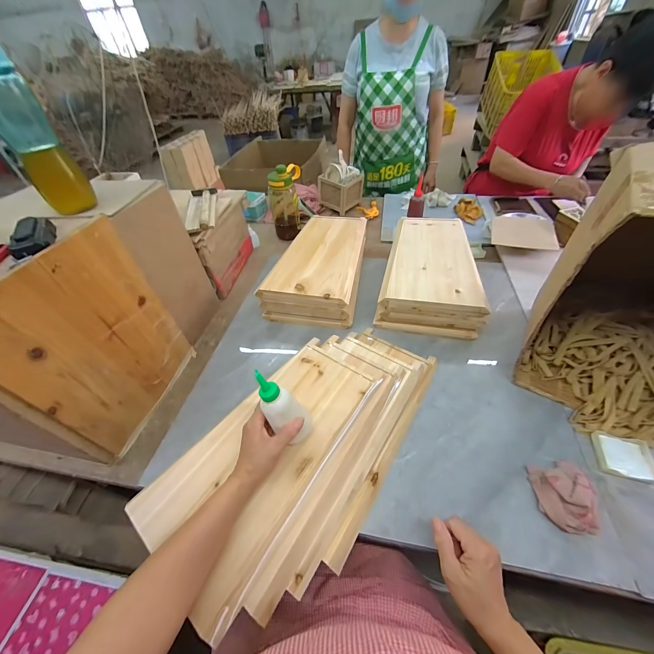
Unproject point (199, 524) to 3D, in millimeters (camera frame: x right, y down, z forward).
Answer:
(-160, 248, 354)

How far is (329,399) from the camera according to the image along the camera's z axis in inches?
21.29

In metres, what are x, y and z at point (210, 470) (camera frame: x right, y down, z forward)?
(-0.197, 0.243, 0.477)

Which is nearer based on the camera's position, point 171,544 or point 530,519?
point 171,544

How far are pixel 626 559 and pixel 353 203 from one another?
1.247m

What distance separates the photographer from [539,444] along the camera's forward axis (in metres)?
0.525

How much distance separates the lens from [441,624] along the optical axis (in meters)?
0.414

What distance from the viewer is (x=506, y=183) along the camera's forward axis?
126.2cm

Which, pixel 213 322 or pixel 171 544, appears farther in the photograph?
pixel 213 322

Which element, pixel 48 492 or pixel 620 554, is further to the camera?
pixel 48 492

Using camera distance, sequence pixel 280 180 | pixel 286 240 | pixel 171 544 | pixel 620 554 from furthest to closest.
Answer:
pixel 286 240 > pixel 280 180 > pixel 620 554 > pixel 171 544

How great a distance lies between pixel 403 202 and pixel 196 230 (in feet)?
2.919

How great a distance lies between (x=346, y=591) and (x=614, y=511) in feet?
1.460

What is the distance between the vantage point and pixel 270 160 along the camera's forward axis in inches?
72.88

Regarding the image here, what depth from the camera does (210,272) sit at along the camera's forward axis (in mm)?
819

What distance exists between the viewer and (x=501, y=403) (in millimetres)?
581

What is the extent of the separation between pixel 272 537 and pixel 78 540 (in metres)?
1.115

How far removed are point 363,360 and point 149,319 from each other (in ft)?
1.550

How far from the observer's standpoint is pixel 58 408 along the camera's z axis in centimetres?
45.1

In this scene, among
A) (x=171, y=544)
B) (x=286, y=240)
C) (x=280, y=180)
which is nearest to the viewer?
(x=171, y=544)

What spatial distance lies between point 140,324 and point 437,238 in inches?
31.82

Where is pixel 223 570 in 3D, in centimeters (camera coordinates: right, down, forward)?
(-13.9, 32.5, 37.6)

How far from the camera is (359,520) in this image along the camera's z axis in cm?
45.7
